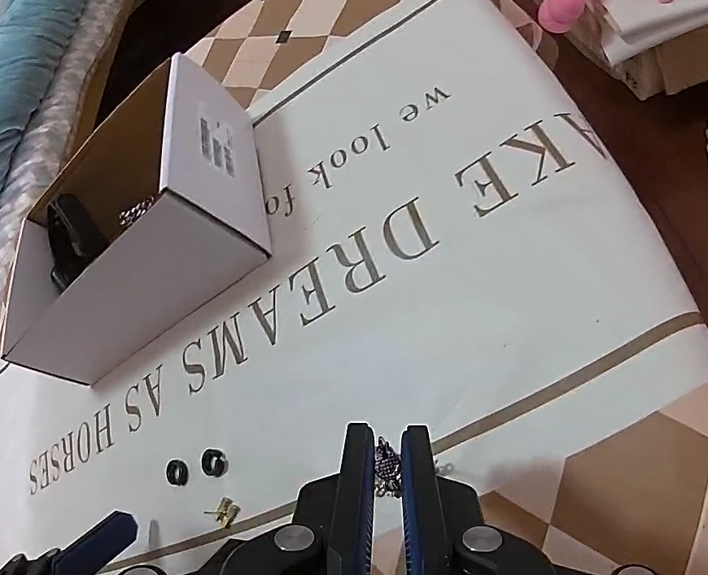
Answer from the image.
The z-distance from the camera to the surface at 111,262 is 21.7 centimeters.
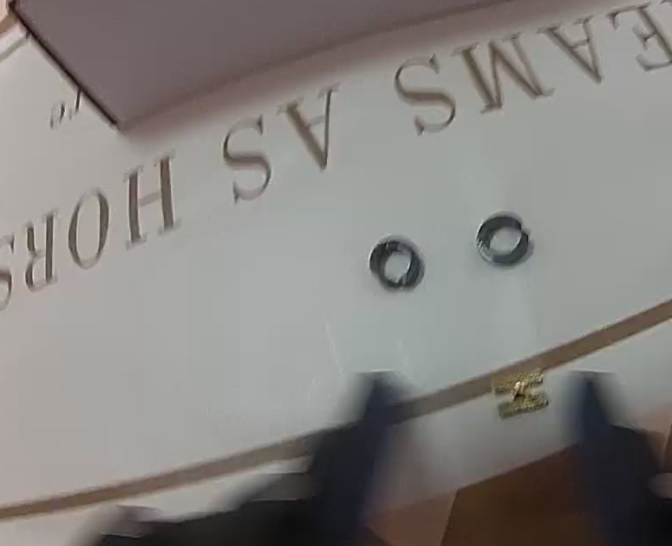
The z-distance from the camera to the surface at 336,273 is 14.6 centimeters.
